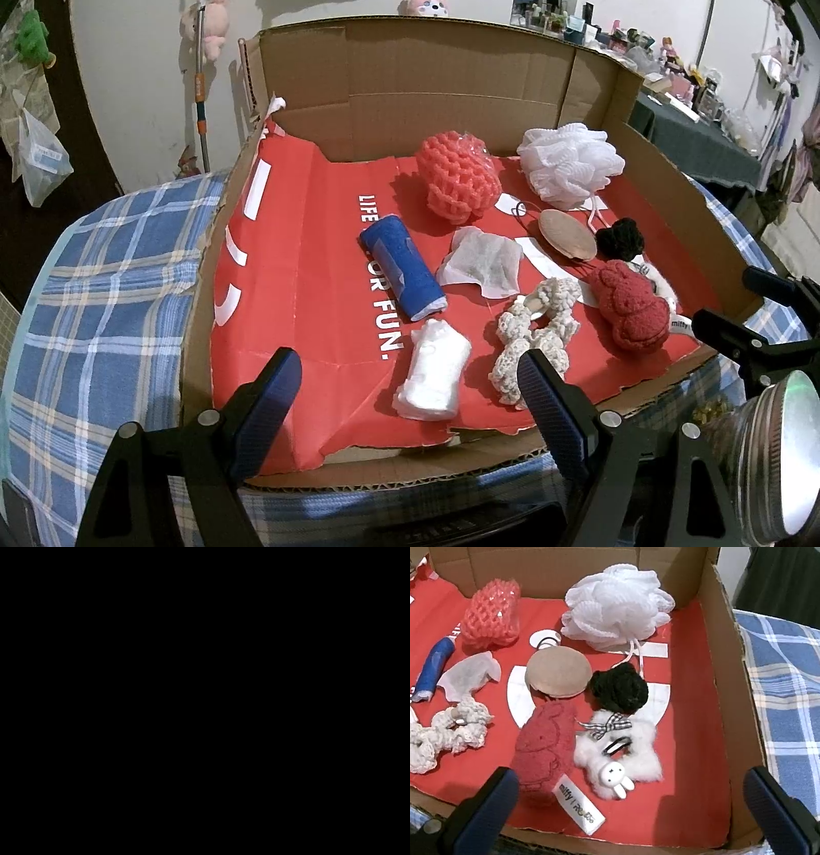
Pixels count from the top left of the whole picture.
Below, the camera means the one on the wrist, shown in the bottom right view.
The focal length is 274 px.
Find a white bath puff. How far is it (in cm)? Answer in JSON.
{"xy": [616, 604], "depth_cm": 20.7}
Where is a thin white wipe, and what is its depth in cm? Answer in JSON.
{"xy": [471, 676], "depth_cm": 20.1}
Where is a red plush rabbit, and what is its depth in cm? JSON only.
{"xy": [545, 752], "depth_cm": 14.6}
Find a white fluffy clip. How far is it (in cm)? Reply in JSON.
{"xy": [616, 756], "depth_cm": 17.2}
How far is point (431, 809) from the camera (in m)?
0.110
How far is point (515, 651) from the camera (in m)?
0.243
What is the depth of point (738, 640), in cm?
15.2
